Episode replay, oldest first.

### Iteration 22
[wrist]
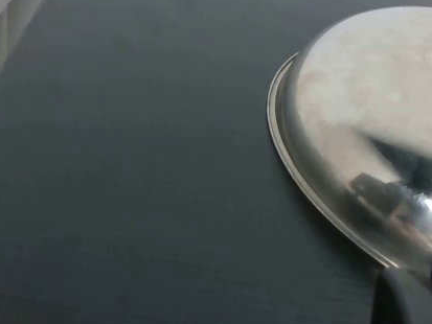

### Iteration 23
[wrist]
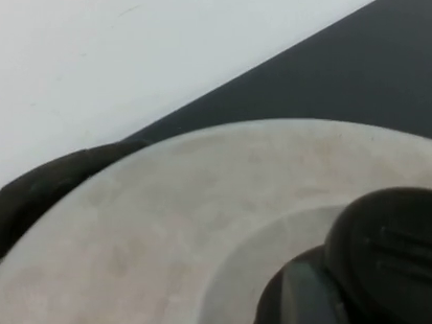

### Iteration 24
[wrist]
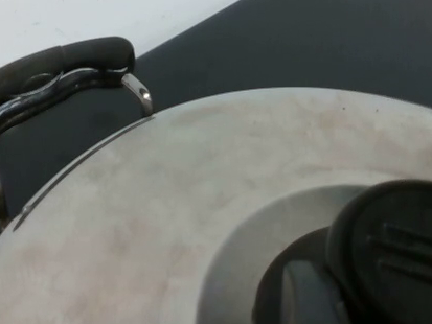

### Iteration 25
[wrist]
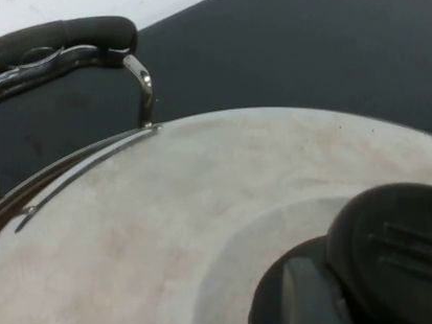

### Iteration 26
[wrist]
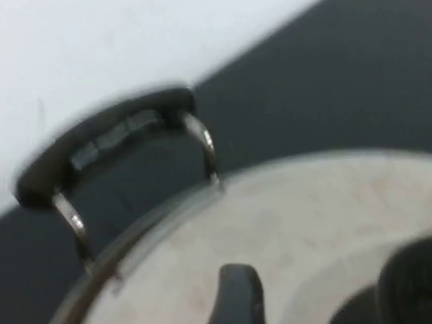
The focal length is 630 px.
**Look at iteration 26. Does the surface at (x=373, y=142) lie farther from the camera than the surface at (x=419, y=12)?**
nope

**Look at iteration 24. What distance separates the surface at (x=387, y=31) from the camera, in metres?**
roughly 0.530 m

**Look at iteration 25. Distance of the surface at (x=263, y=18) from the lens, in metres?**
roughly 0.521 m

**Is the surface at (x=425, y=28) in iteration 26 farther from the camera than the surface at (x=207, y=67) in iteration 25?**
yep

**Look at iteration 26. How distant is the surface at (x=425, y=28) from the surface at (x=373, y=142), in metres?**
roughly 0.160 m

